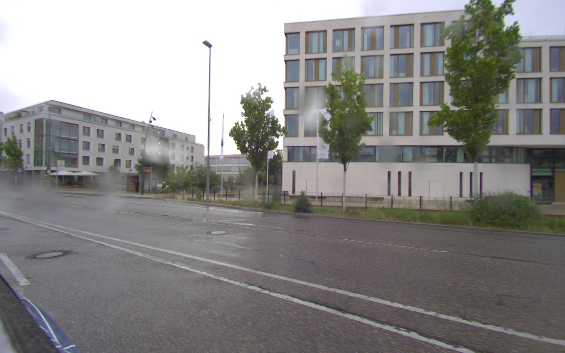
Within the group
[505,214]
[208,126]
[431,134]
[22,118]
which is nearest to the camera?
[505,214]

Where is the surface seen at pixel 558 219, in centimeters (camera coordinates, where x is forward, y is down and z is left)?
(867, 128, -828)

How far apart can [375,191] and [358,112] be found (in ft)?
76.9

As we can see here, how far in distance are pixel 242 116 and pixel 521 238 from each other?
12.2 meters

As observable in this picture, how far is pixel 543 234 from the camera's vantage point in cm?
752

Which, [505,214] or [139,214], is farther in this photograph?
[139,214]

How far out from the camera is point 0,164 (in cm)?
5647

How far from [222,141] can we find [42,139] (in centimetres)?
4786

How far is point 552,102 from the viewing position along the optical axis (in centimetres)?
3086

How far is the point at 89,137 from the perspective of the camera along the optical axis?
62.6m

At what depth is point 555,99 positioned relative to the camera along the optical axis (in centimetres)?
3122

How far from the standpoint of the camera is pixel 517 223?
831 centimetres

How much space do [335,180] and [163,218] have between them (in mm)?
24983

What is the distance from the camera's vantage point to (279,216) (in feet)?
41.2

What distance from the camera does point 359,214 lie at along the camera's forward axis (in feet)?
36.8

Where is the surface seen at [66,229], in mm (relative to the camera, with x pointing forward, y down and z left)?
(9604, 1698, 6922)

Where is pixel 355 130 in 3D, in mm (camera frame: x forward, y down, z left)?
(12488, -1870, -3288)

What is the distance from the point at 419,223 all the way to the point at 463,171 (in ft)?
94.0

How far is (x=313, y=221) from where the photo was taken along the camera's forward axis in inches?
412

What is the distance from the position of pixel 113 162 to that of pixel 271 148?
211 feet

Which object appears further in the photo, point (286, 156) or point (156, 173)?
point (156, 173)

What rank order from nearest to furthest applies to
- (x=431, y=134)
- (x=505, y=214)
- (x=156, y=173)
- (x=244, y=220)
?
(x=505, y=214), (x=244, y=220), (x=431, y=134), (x=156, y=173)

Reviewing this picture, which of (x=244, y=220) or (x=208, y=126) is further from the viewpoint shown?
(x=208, y=126)
